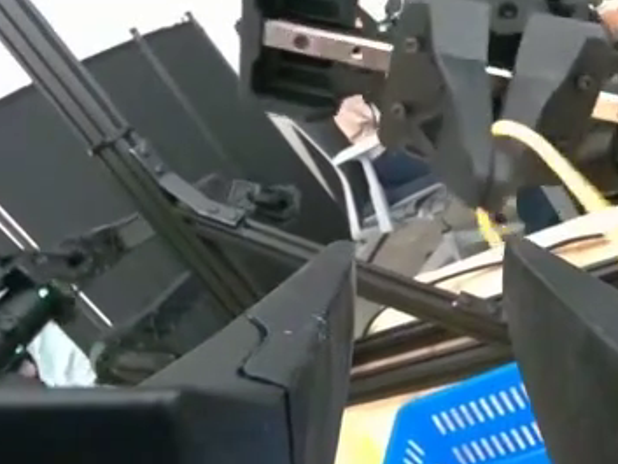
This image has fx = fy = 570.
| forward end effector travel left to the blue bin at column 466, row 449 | 181 millimeters |
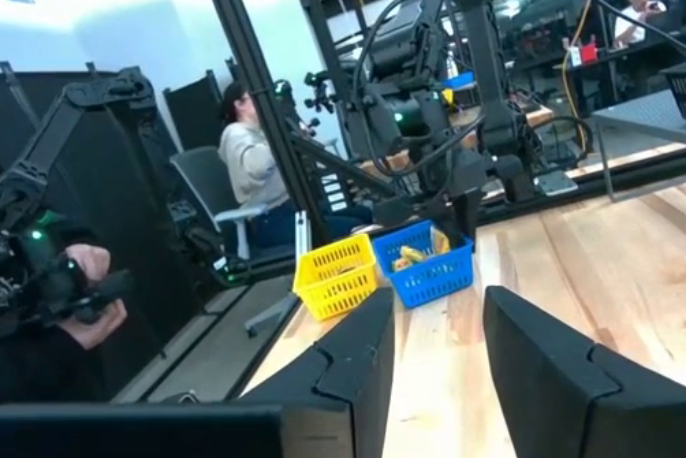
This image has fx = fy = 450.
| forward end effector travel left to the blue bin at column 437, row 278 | 392 millimeters |
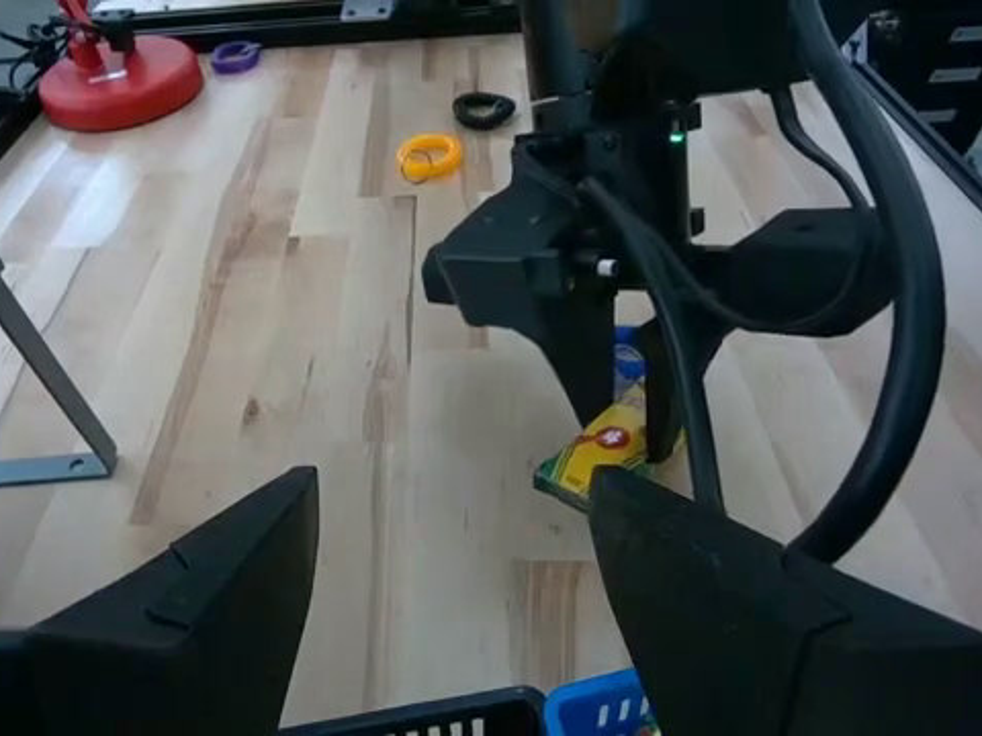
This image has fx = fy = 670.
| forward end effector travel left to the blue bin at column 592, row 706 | 52 millimeters |
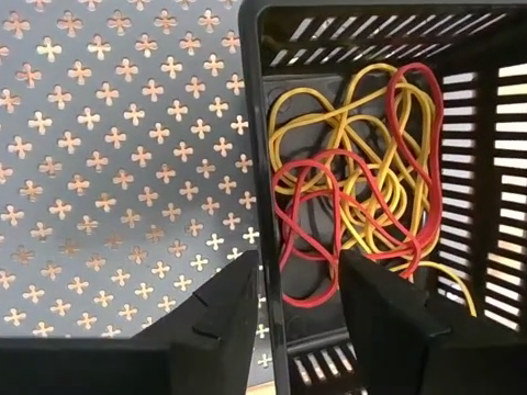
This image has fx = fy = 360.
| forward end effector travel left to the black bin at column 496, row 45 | 172 millimeters |
